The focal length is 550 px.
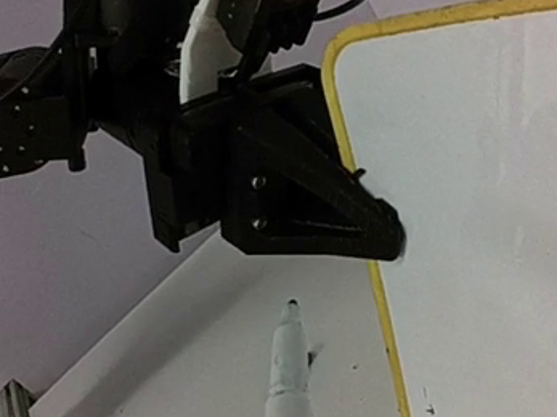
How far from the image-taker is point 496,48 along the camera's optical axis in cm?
14.6

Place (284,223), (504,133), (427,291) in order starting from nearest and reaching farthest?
(504,133) → (427,291) → (284,223)

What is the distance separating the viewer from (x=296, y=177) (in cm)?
21.3

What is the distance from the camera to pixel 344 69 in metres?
0.20

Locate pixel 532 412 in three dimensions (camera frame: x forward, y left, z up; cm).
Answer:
(19.5, -10.1, -8.1)

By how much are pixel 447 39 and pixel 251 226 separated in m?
0.12

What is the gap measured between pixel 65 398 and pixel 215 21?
582 millimetres

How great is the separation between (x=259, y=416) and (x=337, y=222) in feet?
1.01

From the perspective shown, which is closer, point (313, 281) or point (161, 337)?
point (313, 281)

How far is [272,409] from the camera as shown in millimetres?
108

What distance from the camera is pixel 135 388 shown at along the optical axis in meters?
0.58

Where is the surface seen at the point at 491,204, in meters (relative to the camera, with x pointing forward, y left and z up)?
(0.173, -0.070, 0.002)

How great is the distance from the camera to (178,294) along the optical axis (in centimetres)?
67.9

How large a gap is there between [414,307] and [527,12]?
13.1cm

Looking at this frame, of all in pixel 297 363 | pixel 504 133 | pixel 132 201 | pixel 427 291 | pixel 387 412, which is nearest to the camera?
pixel 297 363

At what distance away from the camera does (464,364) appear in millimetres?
215

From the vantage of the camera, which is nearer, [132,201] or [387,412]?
[387,412]

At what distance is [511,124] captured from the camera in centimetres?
15.5

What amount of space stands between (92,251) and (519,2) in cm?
64.7

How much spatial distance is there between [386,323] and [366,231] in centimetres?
5.5

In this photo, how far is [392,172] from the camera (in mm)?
201

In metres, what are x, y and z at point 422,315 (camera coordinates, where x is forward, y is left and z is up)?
(0.222, -0.060, -0.044)

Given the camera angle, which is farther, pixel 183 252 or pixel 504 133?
pixel 183 252
